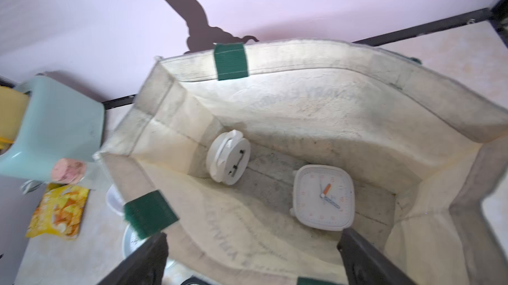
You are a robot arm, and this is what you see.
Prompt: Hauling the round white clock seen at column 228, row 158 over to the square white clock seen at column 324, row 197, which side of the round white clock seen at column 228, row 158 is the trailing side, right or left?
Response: left

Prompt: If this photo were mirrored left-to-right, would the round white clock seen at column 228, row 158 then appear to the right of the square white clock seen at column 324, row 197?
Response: yes

